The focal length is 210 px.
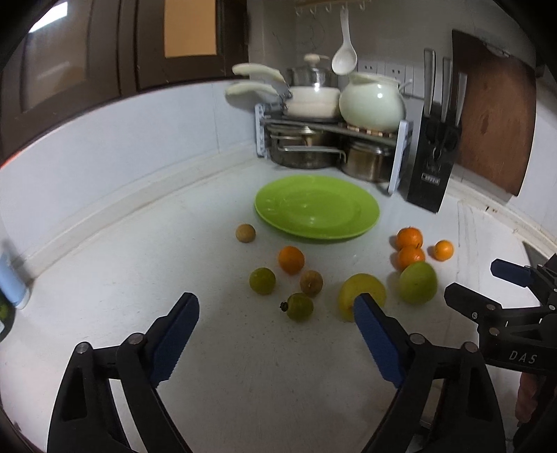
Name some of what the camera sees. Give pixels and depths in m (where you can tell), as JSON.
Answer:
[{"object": "wooden cutting board", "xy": [494, 115]}, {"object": "yellow-green apple", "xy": [362, 289]}, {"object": "small green fruit", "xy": [299, 307], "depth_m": 0.203}, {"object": "green plate", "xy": [317, 207], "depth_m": 0.379}, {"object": "black knife block", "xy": [432, 164], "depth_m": 0.336}]

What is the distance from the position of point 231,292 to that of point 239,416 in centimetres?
14.2

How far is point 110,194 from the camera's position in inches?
13.99

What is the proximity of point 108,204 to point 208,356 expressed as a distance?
15.28 inches

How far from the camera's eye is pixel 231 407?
0.456 ft

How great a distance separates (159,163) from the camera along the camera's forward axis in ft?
1.386

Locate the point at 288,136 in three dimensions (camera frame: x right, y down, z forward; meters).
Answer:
(0.030, -0.246, 0.486)

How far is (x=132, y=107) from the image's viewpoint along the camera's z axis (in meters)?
0.309

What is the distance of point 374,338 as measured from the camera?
0.078 m

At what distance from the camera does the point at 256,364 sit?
0.174m

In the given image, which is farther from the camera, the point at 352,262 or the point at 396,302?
the point at 352,262

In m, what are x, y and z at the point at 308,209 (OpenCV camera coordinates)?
(0.057, -0.047, 0.374)

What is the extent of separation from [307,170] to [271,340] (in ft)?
1.483

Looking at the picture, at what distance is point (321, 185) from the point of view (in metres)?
0.438

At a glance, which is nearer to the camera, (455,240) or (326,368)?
(326,368)

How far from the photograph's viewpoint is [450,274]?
24.1 cm

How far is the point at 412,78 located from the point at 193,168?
2.083 feet

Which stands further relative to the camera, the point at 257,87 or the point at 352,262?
the point at 257,87
